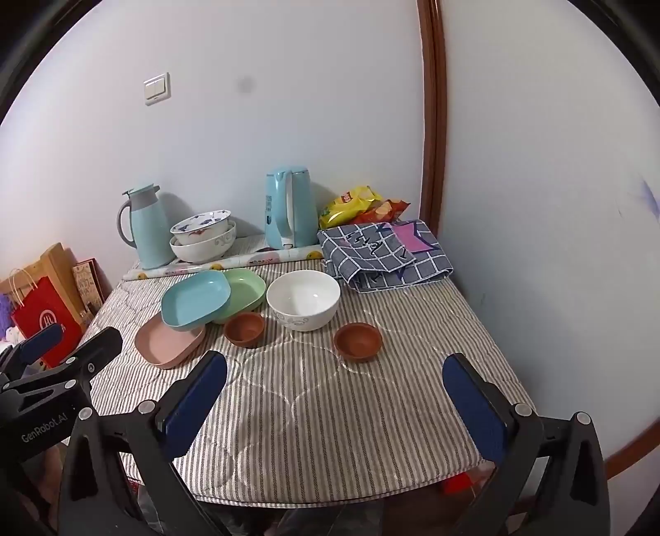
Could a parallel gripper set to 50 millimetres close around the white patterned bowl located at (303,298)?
nope
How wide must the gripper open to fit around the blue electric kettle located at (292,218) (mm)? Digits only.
125
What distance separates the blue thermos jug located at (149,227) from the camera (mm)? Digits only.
555
